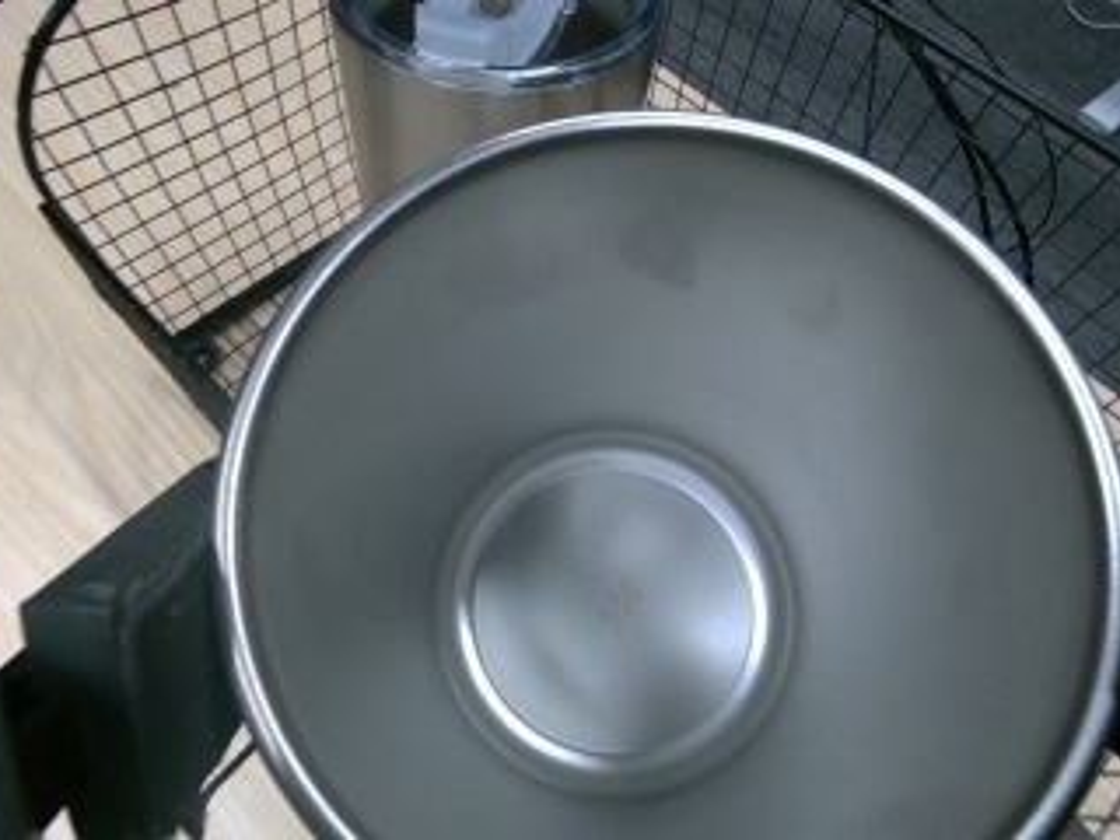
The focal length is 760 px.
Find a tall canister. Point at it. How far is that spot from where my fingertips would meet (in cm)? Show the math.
Where the fingertips would meet: pixel (636, 463), depth: about 11.2 cm
Tall canister: pixel (460, 68), depth: about 17.9 cm
Forward = object depth - fingertip depth = 17.9 - 11.2 = 6.7 cm
Right of the fingertips: about -3.6 cm
Down from the fingertips: about -8.9 cm
Total distance = sqrt(forward^2 + right^2 + down^2) = sqrt(6.7^2 + (-3.6)^2 + (-8.9)^2) = 11.7 cm
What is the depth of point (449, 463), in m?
0.102
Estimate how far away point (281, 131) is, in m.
0.393
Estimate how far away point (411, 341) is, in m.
0.089
